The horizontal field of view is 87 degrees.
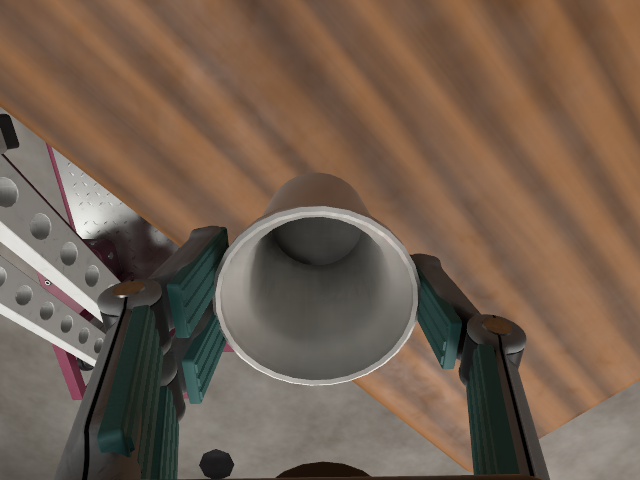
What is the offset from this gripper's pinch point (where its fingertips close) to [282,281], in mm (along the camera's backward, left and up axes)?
(-54, 20, -3)

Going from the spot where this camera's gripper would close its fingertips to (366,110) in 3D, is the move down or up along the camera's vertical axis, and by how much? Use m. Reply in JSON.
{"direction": "up", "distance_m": 0.134}

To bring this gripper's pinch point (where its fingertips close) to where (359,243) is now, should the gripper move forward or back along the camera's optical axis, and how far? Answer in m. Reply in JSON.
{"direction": "forward", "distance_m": 0.075}

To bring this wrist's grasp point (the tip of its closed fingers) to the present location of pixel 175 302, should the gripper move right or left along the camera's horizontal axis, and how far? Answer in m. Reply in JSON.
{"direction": "left", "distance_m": 0.040}

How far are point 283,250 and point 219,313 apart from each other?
9.3cm

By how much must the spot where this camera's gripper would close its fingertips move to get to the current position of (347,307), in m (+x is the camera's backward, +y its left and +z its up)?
(-0.037, -0.014, -0.013)

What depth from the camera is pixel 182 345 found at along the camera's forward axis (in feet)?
0.355

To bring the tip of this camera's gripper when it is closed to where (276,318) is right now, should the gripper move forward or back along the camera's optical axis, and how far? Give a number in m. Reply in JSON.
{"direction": "forward", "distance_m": 0.025}

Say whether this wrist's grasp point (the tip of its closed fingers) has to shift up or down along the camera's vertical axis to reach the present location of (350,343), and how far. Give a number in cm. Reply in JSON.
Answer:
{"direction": "down", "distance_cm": 2.4}

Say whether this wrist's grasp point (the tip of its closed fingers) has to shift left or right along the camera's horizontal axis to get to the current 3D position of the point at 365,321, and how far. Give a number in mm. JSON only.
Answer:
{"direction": "right", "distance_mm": 21}

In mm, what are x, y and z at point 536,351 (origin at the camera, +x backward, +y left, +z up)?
(-399, -256, -132)

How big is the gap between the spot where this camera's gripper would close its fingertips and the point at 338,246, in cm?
8.4

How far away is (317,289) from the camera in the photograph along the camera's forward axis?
7.51 inches

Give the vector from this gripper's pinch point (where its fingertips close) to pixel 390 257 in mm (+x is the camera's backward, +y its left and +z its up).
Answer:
(3, -27, 14)

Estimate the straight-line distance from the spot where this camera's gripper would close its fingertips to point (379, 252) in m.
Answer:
0.040

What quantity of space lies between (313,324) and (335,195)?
0.205 feet

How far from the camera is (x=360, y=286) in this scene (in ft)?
0.570

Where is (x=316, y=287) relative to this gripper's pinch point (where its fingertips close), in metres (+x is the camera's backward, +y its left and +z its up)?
(-0.062, 0.001, -0.007)

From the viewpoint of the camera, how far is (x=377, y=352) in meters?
0.137

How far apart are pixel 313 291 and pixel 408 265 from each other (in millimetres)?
82
